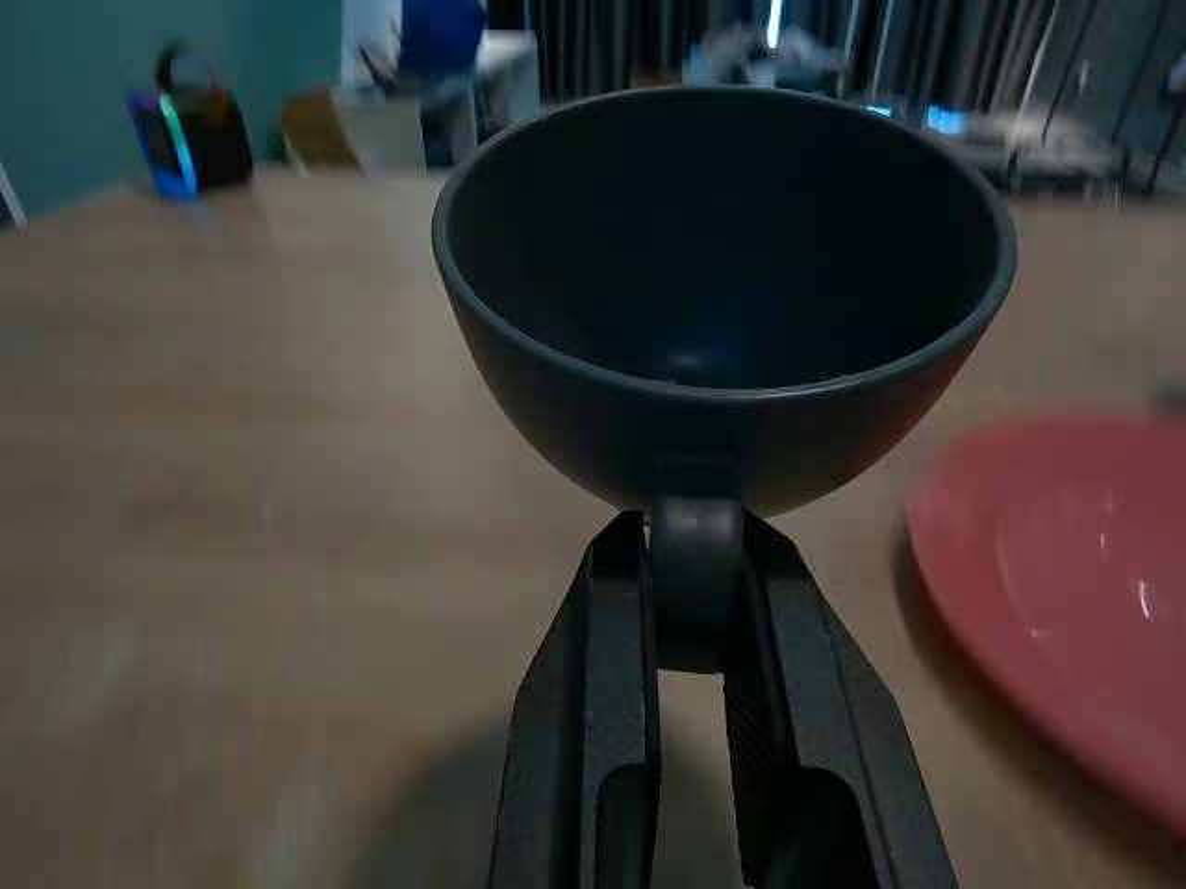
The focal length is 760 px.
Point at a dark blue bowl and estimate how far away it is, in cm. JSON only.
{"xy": [718, 291], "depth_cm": 16.1}
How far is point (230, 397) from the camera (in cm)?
34.0
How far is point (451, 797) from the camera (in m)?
0.181
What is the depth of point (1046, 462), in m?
0.268
